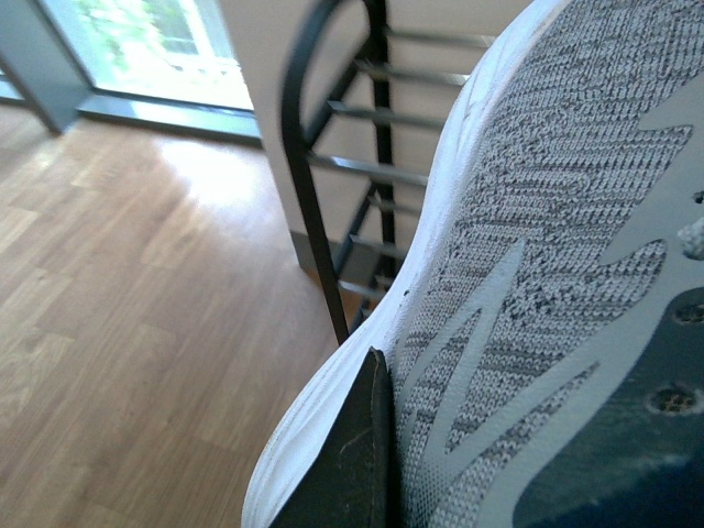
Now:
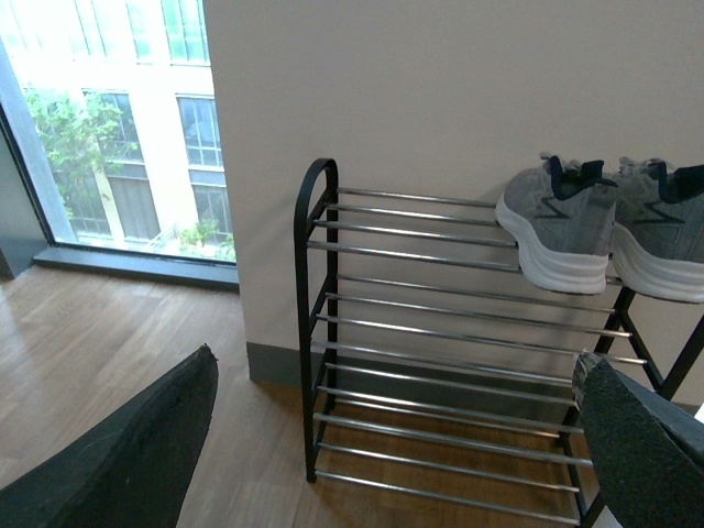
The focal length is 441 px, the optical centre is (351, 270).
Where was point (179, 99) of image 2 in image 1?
out of view
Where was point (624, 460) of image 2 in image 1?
on the gripper
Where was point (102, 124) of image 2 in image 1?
out of view
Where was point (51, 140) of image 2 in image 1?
out of view
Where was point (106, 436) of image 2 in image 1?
on the gripper
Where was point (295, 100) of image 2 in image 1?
out of view
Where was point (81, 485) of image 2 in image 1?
on the gripper
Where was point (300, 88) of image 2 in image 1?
out of view
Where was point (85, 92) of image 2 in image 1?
out of view
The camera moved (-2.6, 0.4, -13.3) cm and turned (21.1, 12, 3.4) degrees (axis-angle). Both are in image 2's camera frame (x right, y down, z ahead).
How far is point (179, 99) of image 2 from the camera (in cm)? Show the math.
In image 1: out of view, so can't triangulate
Estimated depth ≈ 114.5 cm
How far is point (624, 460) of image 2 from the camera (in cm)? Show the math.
In image 1: it moves with the camera, so can't triangulate
Estimated depth ≈ 8.2 cm
